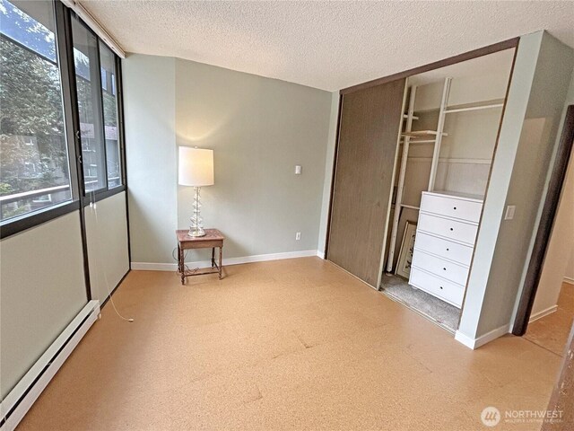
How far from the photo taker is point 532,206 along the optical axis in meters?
2.15

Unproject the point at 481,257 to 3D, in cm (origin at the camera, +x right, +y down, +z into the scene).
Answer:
(148, 32, 210)

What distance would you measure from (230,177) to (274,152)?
0.66 meters

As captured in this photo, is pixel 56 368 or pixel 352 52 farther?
pixel 352 52

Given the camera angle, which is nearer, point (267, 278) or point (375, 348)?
point (375, 348)

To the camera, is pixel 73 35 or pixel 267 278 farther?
pixel 267 278

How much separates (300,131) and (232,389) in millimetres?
2966

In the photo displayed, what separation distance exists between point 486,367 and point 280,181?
2733 mm

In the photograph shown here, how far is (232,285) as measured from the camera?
3.01 metres

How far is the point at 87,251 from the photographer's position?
2133 mm

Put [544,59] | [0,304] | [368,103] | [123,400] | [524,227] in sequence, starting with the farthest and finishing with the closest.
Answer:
1. [368,103]
2. [524,227]
3. [544,59]
4. [123,400]
5. [0,304]

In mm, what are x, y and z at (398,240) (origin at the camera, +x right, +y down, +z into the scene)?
(1469, 325, 3617)

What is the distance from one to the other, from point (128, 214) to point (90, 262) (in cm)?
94

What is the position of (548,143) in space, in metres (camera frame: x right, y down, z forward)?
(1.98, -0.55, 2.08)

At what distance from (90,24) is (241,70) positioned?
1423 millimetres

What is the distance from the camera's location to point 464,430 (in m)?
1.47

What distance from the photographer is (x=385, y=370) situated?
187 cm

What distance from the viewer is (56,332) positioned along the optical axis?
5.73ft

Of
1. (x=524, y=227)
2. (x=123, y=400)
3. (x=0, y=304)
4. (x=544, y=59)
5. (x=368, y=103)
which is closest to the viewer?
(x=0, y=304)

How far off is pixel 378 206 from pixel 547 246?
1424 mm

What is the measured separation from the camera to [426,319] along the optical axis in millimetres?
2564

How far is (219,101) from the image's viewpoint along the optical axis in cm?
310

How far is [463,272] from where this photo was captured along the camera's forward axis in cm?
267
